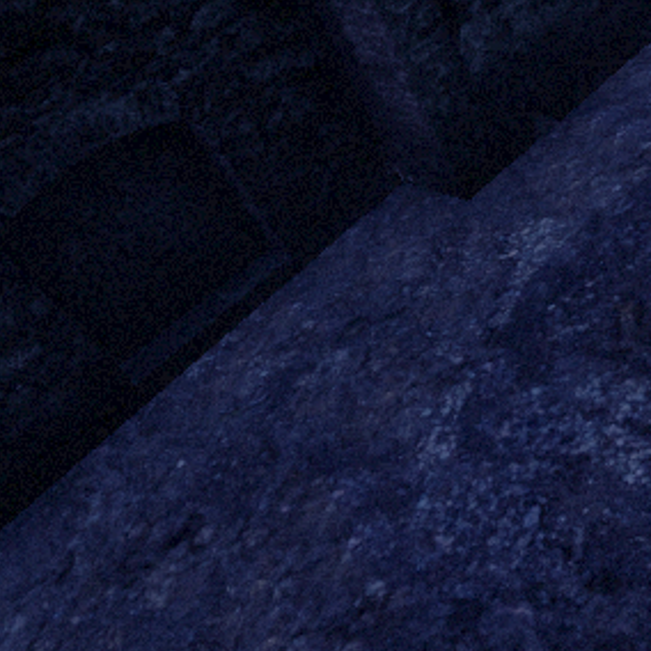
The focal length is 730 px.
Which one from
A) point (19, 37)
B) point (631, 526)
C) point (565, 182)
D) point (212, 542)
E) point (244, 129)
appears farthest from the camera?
point (244, 129)

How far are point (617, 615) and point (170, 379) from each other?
12.0ft

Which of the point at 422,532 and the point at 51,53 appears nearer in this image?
the point at 422,532

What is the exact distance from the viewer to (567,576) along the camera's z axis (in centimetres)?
275

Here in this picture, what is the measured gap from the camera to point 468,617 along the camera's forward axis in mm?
2859

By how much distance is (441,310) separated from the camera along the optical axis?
4.45 metres

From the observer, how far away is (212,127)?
5.08 m

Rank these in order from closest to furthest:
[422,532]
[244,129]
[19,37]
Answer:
[422,532]
[19,37]
[244,129]

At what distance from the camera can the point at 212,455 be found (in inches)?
180

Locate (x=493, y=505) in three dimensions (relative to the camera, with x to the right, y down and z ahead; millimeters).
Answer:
(772, 820, 3194)

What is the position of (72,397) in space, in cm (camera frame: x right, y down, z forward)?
(-156, 49, 514)

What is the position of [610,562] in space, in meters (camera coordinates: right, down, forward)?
(1.13, 0.94, 2.69)

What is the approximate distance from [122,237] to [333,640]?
3274 mm

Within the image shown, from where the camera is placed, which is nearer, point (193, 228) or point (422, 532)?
point (422, 532)

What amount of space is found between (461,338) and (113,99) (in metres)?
2.48

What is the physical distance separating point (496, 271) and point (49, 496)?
324 cm

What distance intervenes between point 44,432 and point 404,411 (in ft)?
8.10

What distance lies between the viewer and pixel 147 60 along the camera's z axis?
4783mm

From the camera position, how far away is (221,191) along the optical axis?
18.4 ft

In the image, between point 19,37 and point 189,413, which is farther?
point 189,413

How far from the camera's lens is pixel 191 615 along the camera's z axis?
12.2 feet

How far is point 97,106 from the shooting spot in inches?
186

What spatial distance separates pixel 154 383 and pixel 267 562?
80.7 inches
